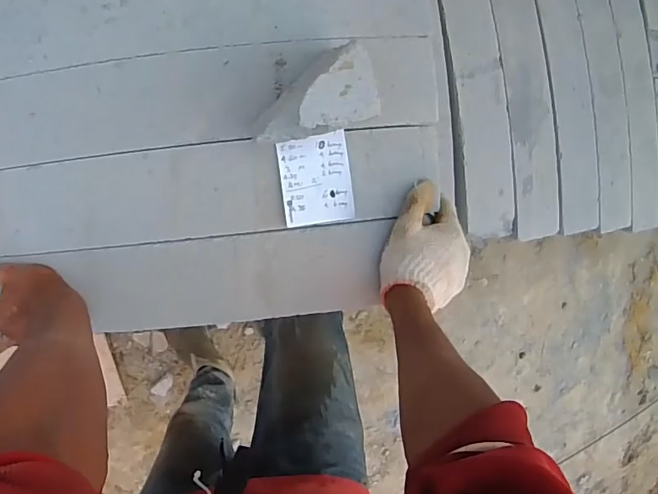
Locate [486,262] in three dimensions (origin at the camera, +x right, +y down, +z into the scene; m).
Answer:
(0.485, 0.051, 1.526)

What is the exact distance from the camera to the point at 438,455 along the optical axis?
32.5cm

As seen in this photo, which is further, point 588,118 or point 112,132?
point 588,118

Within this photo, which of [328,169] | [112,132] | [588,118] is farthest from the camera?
[588,118]

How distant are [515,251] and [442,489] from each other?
4.371 ft

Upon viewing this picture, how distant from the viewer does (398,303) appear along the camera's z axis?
0.545 m

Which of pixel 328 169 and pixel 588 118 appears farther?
pixel 588 118

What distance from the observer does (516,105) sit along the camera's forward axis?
82.1cm

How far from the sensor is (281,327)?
746mm

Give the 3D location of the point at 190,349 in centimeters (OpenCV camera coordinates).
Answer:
(-36.0, 27.5, 131.5)

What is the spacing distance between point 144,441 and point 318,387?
1.014m

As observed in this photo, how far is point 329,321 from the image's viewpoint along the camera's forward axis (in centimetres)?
74.1

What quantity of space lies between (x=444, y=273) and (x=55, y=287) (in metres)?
0.428

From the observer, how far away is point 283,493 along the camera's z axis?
52.3 cm

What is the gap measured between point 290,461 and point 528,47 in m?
0.747

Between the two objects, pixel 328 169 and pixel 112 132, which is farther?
pixel 328 169

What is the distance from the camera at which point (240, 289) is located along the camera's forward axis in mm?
561

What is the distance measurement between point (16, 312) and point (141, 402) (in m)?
1.001

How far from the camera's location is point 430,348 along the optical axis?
45.5cm

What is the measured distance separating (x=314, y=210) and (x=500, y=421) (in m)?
0.306

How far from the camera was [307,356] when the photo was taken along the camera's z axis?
2.283 feet

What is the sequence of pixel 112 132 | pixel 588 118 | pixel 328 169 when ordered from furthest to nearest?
pixel 588 118 → pixel 328 169 → pixel 112 132

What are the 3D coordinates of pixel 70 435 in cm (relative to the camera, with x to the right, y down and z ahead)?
(-14.8, 11.6, 26.6)
